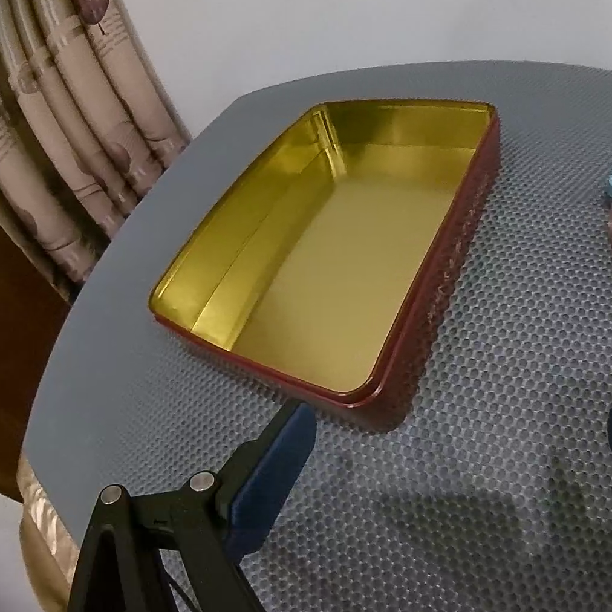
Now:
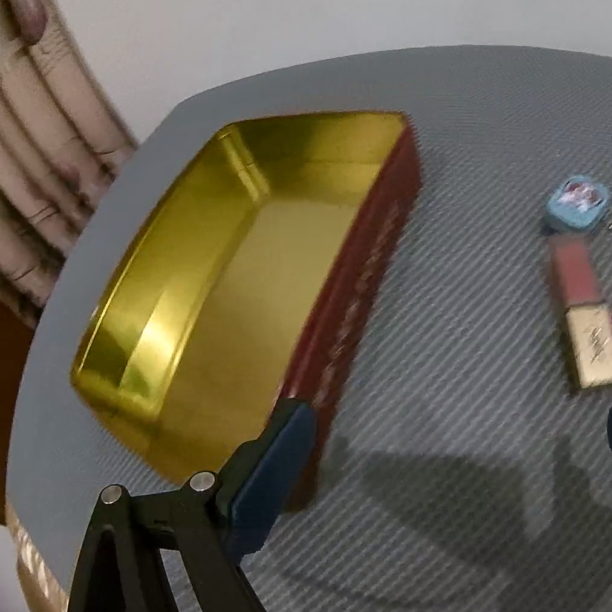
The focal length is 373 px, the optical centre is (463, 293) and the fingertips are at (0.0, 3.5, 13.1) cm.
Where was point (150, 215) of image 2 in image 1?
[232, 186]
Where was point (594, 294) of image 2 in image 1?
out of view
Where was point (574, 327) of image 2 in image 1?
out of view
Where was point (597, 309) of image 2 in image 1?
out of view
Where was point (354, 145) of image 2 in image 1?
[440, 131]
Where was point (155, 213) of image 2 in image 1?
[236, 185]
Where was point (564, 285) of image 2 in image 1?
out of view
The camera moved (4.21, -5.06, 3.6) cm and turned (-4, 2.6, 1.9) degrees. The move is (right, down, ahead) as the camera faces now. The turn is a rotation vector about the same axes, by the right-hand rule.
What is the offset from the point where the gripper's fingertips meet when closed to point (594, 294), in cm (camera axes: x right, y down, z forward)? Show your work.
In image 1: out of view, so can't triangulate
Depth by eye ~ 18.3 cm
Right of the camera ~ 6.7 cm
Down from the camera ~ 0.1 cm
Offset = (right, down, depth) - fingertips = (6.7, 0.1, 18.3) - (0.0, 3.5, 13.1) = (6.7, -3.4, 5.2) cm
Would the fingertips close on that exact spot? no
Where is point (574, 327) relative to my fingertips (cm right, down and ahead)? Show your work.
In image 1: out of view, so can't triangulate
Depth by eye ~ 17.5 cm
Right of the camera ~ 5.4 cm
Down from the camera ~ 1.7 cm
Offset = (right, down, depth) - fingertips = (5.4, 1.7, 17.5) - (0.0, 3.5, 13.1) = (5.4, -1.8, 4.4) cm
Would the fingertips close on that exact spot? no
